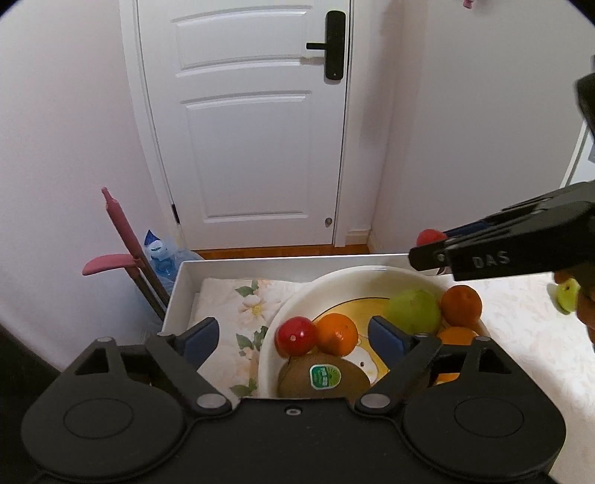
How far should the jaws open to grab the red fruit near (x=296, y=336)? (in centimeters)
Around 3.3 centimeters

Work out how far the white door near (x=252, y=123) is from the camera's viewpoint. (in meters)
Around 0.958 meters

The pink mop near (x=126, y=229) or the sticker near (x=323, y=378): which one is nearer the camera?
The sticker

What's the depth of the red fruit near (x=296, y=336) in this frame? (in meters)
Around 0.191 meters

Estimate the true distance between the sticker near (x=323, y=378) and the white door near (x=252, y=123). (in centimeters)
Around 99.9 centimeters

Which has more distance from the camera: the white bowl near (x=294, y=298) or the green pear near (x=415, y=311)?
The white bowl

